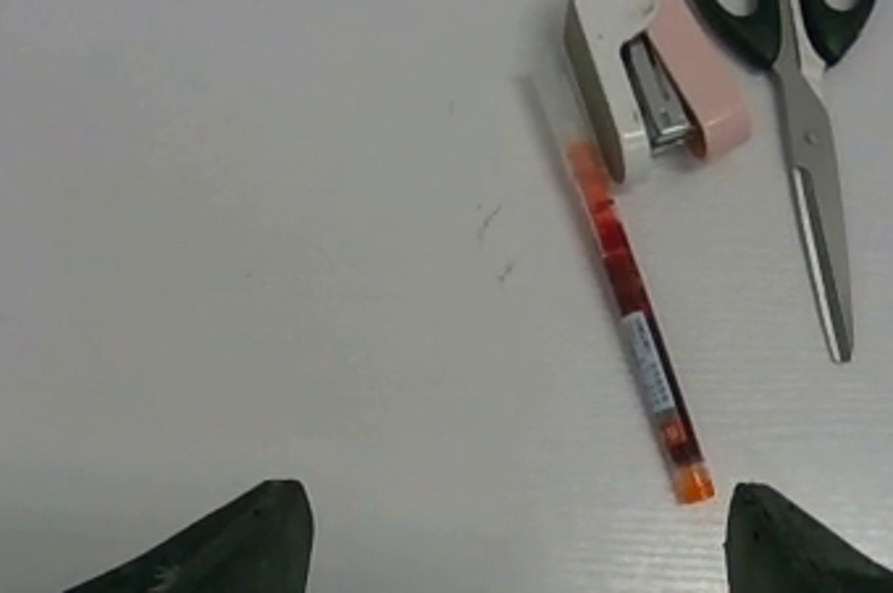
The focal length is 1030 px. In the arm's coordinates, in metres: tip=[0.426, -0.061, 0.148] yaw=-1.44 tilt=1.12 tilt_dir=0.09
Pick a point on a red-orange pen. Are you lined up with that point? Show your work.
Red-orange pen: at (647, 355)
Going straight down, the gripper lands at: (497, 566)
Gap right in the image ~ 0.043 m
Gap up in the image ~ 0.059 m
Image right, in the arm's axes = (cos(yaw), sin(yaw)) = (cos(-1.44), sin(-1.44)) = (0.130, -0.991)
Image up, in the arm's axes = (-sin(yaw), cos(yaw)) = (0.991, 0.130)
Move = gap right * image right + gap up * image up = 0.043 * (0.130, -0.991) + 0.059 * (0.991, 0.130) = (0.064, -0.035) m
New position = tip + move = (0.426, -0.061) + (0.064, -0.035) = (0.490, -0.096) m
Distance to move = sqrt(0.064**2 + (-0.035)**2) = 0.073 m
Lined up (within 0.02 m)? 0.073 >= 0.02, so no
